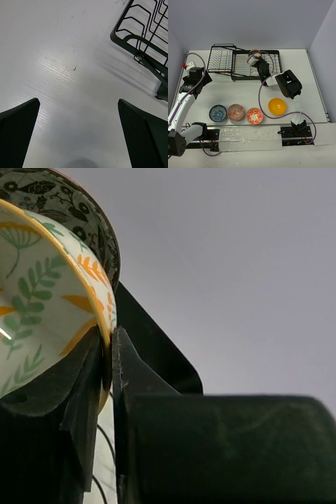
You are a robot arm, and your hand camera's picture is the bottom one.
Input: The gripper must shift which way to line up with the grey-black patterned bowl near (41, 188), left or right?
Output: Left
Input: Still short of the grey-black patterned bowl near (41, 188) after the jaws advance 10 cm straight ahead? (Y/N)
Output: N
